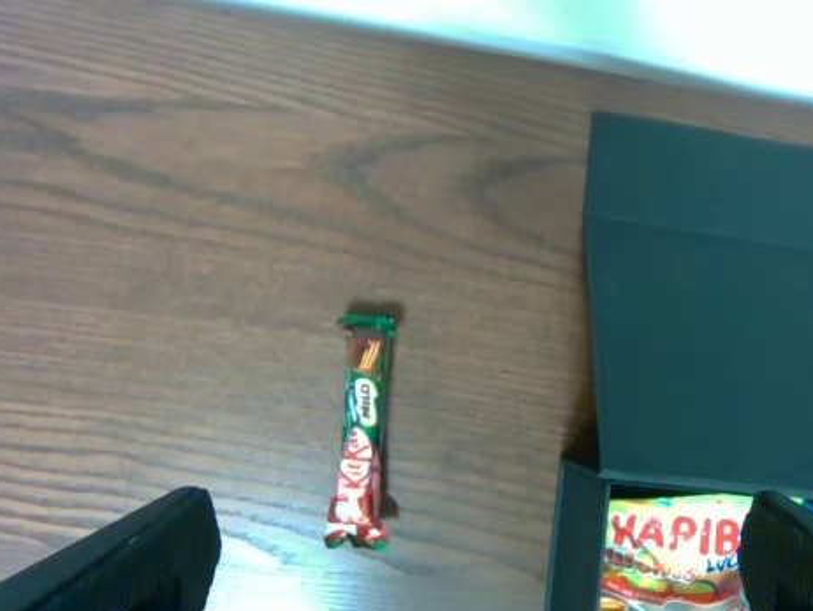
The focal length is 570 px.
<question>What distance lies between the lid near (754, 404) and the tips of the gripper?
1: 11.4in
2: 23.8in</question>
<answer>1</answer>
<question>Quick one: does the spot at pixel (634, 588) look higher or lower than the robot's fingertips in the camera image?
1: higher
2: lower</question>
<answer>2</answer>
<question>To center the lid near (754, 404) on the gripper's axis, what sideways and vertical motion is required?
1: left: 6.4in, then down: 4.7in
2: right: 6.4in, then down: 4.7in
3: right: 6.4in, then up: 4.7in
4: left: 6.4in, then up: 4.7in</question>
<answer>2</answer>
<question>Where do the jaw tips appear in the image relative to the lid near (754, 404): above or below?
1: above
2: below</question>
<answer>2</answer>
